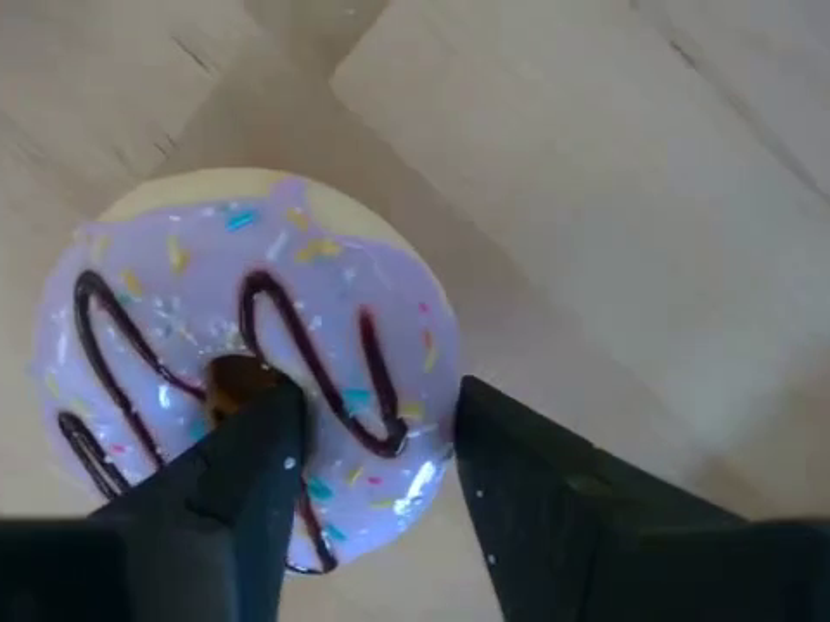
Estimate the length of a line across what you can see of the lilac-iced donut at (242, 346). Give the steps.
Physical size: about 7.4 cm
Opposite edges: (47, 277), (454, 433)
Size in the image = sqrt((454 - 47)^2 + (433 - 277)^2) = 436 px
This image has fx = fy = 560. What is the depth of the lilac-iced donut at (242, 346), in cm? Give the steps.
Depth = focal length * physical size / size in the image = 560 * 7.4 / 436 = 9.5 cm
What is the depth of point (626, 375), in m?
0.12
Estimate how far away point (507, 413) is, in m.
0.08
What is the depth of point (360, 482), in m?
0.10
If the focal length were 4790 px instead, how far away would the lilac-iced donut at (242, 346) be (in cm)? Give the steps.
Depth = focal length * physical size / size in the image = 4790 * 7.4 / 436 = 81.3 cm
